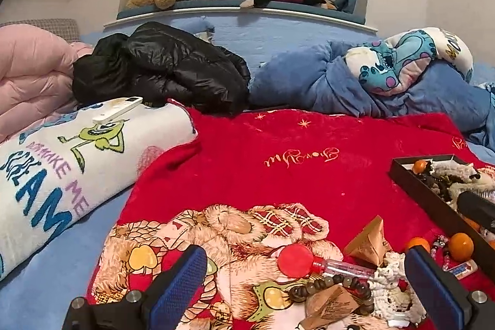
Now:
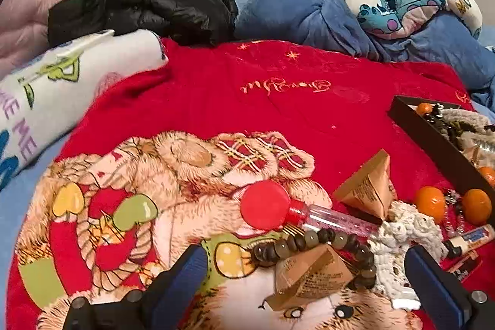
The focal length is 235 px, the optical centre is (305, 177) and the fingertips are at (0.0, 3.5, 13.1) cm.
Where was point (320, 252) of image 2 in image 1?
[335, 288]
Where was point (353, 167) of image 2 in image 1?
[358, 229]
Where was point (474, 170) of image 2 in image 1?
[459, 217]
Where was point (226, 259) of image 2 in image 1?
[272, 298]
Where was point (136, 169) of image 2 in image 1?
[194, 235]
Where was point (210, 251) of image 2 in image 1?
[260, 293]
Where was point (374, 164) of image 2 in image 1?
[372, 227]
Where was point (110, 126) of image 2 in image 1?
[159, 196]
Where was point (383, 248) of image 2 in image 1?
[378, 285]
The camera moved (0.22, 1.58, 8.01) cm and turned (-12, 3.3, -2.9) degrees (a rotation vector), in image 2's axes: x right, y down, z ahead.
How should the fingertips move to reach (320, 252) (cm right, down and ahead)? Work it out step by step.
In image 1: (335, 288)
Lens distortion: too large to triangulate
Depth by eye ≈ 11.4 cm
Right of the camera = (x - centre x) · depth / focal length = (320 - 305) · 11.4 / 235 = 0.7 cm
Down from the camera = (y - centre y) · depth / focal length = (252 - 177) · 11.4 / 235 = 3.6 cm
Offset = (right, down, depth) - fingertips = (0.7, 3.6, 11.4) - (0.0, 3.5, 13.1) = (0.7, 0.1, -1.7) cm
Would the fingertips close on that exact spot? yes
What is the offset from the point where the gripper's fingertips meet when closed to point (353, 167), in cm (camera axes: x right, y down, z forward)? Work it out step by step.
In image 1: (358, 229)
Lens distortion: too large to triangulate
Depth by eye ≈ 25.0 cm
Right of the camera = (x - centre x) · depth / focal length = (353 - 305) · 25.0 / 235 = 5.1 cm
Down from the camera = (y - centre y) · depth / focal length = (167 - 177) · 25.0 / 235 = -1.1 cm
Offset = (right, down, depth) - fingertips = (5.1, -1.1, 25.0) - (0.0, 3.5, 13.1) = (5.1, -4.6, 11.9) cm
Would the fingertips close on that exact spot? no
